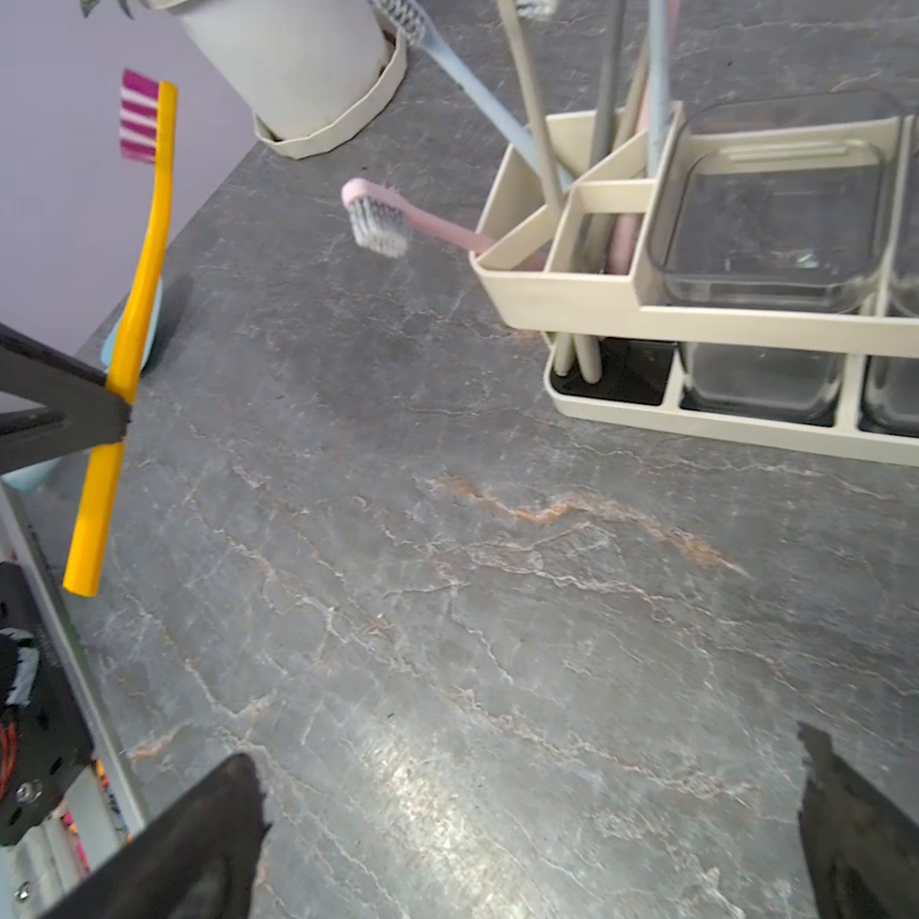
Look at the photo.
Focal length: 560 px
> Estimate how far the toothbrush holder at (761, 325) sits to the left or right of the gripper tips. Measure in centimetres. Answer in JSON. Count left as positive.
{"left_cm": -8.1}
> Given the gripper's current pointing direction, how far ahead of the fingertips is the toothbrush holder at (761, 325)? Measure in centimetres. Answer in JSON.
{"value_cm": 13.6}
